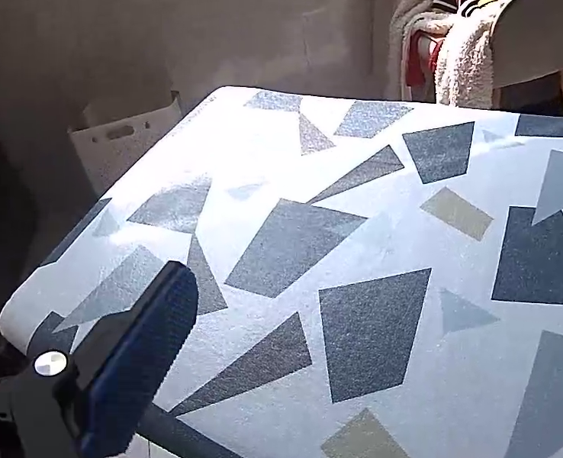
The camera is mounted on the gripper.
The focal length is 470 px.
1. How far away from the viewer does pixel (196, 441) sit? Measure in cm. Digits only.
37.3
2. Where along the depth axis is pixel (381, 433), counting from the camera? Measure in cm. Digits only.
34.2
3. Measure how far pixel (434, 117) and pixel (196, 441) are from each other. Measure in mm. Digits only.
548
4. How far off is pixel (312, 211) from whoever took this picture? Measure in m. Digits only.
0.563
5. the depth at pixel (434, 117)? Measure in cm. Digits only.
66.3
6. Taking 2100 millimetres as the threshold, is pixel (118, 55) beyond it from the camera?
nope
